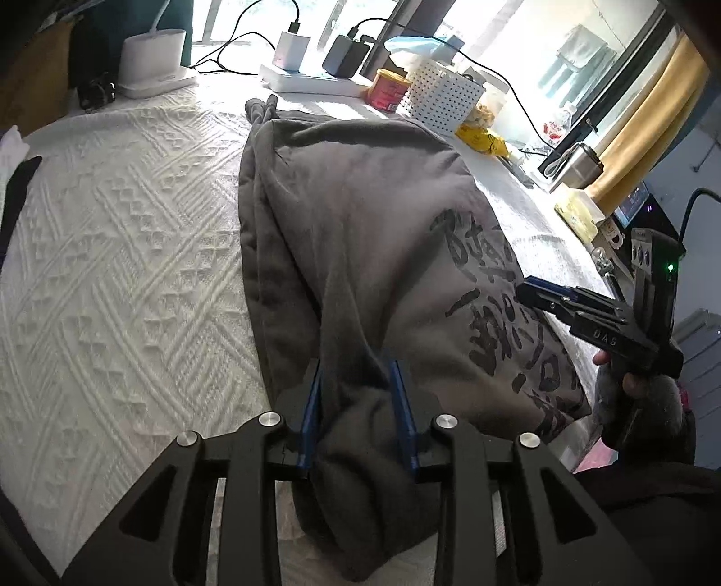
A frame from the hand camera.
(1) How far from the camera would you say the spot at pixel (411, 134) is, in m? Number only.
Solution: 0.250
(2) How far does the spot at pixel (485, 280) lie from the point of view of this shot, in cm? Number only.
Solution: 18.9
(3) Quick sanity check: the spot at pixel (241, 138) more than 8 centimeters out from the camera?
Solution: Yes.
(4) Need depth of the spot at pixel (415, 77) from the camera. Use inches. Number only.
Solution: 12.9
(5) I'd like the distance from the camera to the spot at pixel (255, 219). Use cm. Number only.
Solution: 14.5
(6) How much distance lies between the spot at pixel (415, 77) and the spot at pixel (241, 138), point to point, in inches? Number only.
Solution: 12.4
